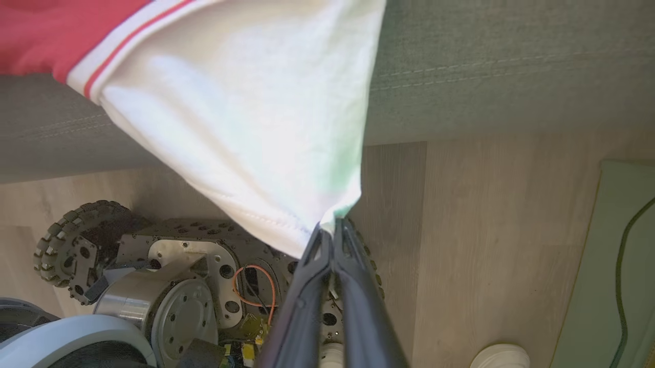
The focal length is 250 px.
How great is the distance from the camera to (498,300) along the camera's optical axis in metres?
0.490

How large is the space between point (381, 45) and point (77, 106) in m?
0.219

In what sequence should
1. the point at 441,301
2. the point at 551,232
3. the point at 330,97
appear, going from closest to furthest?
the point at 330,97
the point at 551,232
the point at 441,301

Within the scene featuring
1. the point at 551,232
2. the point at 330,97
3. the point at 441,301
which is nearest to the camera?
the point at 330,97

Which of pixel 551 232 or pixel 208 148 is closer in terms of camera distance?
pixel 208 148

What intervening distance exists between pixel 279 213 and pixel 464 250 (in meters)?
0.473

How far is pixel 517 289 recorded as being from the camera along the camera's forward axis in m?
0.478

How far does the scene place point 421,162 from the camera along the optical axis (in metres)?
0.451

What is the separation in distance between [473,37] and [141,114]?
6.71 inches

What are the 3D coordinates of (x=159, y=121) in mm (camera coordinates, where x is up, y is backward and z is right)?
(30, -125, -84)

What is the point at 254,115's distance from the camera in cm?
12.5

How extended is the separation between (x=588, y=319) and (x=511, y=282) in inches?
7.45

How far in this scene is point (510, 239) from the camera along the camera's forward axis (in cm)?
45.8

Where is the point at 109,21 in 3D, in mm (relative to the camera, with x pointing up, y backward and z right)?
(81, -122, -110)

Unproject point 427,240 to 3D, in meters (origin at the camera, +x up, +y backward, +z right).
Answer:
(-0.113, -0.487, 0.190)

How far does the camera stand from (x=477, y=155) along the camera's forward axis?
42.3cm

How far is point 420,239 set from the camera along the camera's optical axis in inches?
19.22

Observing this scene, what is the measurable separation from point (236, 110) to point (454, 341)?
2.092 feet

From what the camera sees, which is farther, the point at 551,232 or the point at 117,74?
the point at 551,232

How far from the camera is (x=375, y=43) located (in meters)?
0.115

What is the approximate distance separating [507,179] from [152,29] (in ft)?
1.658

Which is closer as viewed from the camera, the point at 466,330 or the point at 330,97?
the point at 330,97

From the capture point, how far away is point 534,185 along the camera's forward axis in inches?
16.78
